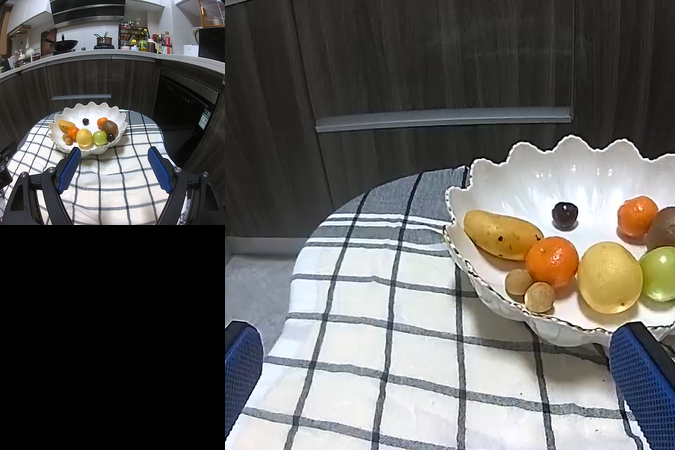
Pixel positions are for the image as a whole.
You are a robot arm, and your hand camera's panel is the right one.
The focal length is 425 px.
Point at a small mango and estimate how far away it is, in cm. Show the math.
Location: (501, 233)
Edge pixels: (495, 257), (506, 216)
Apparent size = sqrt((506 - 495)^2 + (257 - 216)^2) = 42 px
Actual size ≈ 3.8 cm
Depth = focal length * actual size / apparent size = 425 * 3.8 / 42 = 38.5 cm
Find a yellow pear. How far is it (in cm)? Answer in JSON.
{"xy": [611, 276], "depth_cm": 30.4}
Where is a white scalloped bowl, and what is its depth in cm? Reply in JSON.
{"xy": [586, 167], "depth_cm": 46.2}
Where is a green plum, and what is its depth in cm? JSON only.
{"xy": [664, 274], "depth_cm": 30.8}
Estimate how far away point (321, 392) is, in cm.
29.3
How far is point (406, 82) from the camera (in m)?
0.891
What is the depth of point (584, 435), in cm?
24.4
